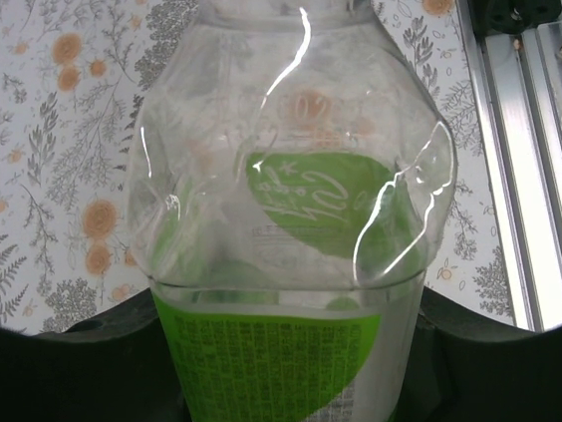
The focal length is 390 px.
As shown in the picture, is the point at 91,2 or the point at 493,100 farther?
the point at 91,2

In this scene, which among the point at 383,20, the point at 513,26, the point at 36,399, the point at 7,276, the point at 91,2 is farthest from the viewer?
the point at 91,2

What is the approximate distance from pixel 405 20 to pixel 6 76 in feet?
1.516

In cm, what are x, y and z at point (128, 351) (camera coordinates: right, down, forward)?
(-2.5, 2.3, 6.4)

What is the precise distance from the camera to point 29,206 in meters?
0.426

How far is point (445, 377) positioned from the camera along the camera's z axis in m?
0.059

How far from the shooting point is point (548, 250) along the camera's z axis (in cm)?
30.0

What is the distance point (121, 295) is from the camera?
1.247 ft

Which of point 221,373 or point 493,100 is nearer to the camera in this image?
point 221,373

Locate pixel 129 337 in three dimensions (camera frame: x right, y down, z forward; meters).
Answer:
(-0.026, 0.022, 0.068)

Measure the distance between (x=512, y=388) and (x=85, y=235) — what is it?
423 millimetres

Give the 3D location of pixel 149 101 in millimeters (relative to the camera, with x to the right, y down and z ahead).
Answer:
(-116, -97, 345)

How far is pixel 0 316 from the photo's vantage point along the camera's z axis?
16.06 inches

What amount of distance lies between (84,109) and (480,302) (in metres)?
0.439

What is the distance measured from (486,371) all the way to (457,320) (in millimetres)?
32

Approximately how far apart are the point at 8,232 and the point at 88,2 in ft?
0.926

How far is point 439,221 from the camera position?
0.316 m

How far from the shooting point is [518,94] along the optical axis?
327mm

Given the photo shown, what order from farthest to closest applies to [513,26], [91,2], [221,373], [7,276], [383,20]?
[91,2] > [7,276] > [383,20] > [513,26] > [221,373]

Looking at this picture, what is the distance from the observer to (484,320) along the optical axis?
82 millimetres

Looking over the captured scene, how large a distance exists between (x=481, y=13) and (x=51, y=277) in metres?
0.484

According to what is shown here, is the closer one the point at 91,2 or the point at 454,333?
the point at 454,333

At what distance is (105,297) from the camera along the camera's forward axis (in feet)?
1.258
